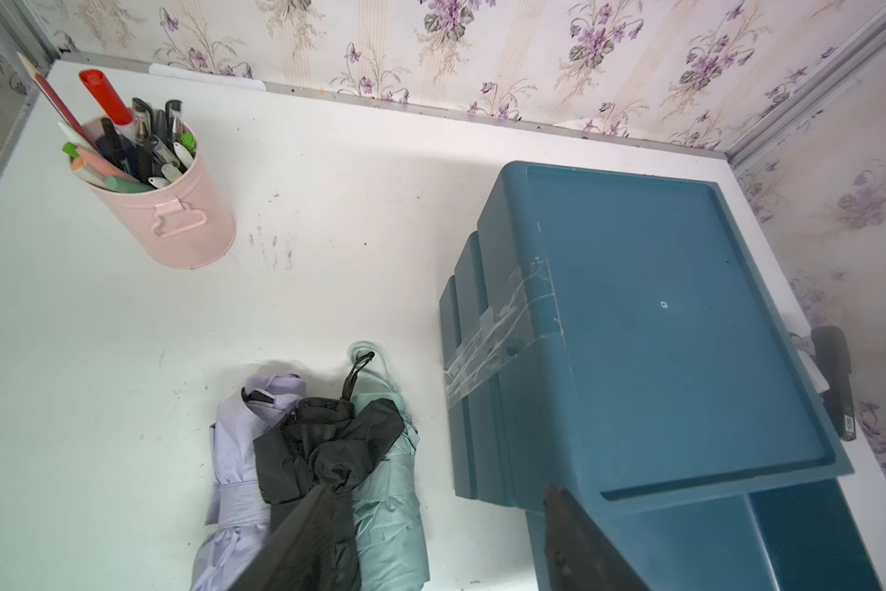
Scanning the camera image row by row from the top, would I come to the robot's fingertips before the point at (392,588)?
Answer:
Yes.
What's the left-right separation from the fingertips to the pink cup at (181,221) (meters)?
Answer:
From here, 0.247 m to the left.
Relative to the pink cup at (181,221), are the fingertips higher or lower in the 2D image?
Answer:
In the 2D image, the fingertips appear lower than the pink cup at (181,221).
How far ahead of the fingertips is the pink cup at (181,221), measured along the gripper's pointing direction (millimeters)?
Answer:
Roughly 263 mm ahead of the tips.
